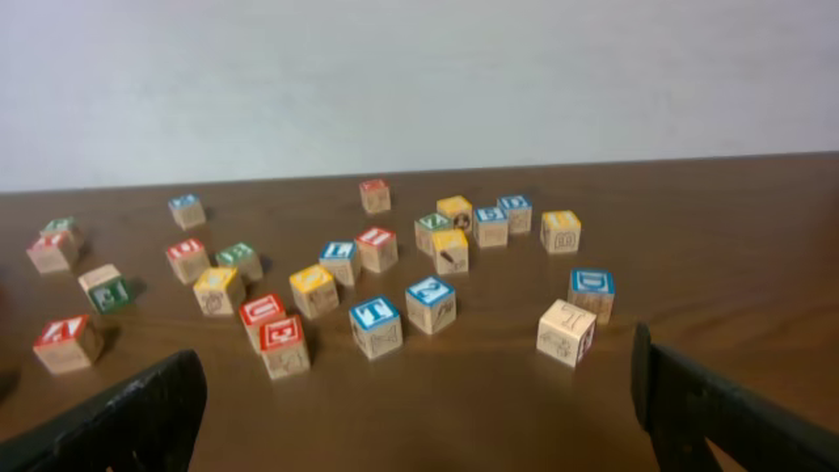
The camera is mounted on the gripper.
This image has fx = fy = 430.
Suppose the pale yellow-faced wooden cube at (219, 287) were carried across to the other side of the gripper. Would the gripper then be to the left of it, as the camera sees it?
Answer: yes
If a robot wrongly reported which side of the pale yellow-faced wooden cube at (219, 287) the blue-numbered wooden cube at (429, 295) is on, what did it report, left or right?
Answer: left
